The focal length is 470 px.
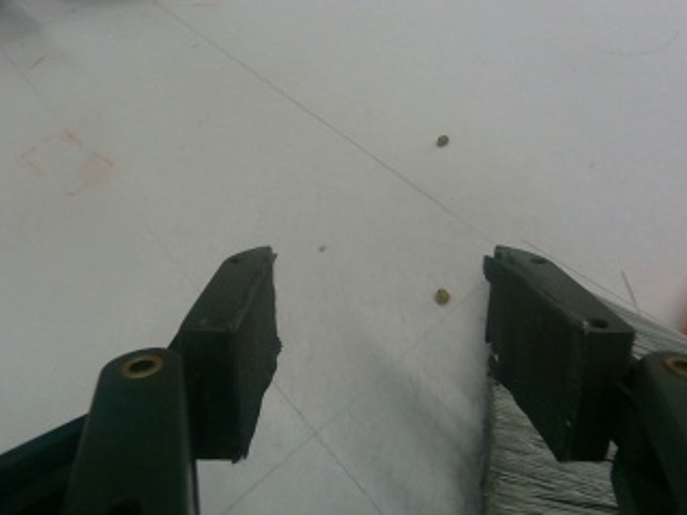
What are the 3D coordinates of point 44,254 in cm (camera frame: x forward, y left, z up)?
(18.3, 11.8, 0.1)

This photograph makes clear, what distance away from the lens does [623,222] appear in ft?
0.577

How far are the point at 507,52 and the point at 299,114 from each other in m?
0.114

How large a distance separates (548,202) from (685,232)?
0.160 feet

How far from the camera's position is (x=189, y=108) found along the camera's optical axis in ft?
0.754

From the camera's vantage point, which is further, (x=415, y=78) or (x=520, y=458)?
(x=415, y=78)

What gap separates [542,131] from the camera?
20.6 cm

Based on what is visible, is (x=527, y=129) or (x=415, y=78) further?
(x=415, y=78)

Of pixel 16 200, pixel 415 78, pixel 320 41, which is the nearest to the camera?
pixel 16 200

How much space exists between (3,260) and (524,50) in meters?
0.260

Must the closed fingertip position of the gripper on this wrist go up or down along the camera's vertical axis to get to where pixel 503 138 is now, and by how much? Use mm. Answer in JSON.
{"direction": "up", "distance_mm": 59}

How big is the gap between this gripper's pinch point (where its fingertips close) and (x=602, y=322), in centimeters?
5.2

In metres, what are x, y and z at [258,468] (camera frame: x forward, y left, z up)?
(0.134, 0.024, -0.061)

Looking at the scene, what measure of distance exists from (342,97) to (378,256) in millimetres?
95

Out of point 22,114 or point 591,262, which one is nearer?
point 591,262

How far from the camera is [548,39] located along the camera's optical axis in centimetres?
24.6

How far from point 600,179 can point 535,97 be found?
0.056 meters

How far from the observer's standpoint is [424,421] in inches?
5.46

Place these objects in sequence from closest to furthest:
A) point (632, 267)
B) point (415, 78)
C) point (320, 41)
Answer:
point (632, 267), point (415, 78), point (320, 41)

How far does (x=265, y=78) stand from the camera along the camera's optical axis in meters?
0.240

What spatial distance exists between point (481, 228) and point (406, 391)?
71 mm

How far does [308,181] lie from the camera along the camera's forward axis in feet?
0.646

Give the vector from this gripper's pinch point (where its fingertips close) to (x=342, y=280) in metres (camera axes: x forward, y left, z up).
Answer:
(0.056, 0.008, -0.002)

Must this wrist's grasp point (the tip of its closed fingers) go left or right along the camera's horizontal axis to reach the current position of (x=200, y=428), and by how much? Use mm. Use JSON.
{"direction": "left", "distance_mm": 31}

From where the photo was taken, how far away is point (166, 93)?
0.238 m

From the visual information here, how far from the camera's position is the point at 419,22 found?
262mm

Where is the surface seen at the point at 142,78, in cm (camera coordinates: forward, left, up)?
(24.7, 10.7, 9.6)
